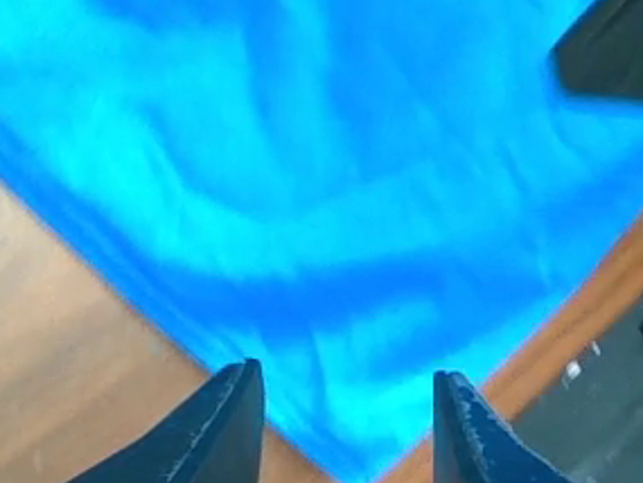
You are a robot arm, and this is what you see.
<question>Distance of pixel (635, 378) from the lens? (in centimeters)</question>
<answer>approx. 41.8 cm</answer>
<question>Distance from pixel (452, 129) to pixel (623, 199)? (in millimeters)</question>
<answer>approx. 110 mm</answer>
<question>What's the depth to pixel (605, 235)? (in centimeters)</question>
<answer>approx. 38.5 cm</answer>
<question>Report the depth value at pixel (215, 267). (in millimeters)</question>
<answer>approx. 285 mm</answer>
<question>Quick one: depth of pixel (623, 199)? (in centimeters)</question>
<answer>approx. 38.6 cm</answer>
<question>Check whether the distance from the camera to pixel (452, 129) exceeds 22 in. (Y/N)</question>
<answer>N</answer>
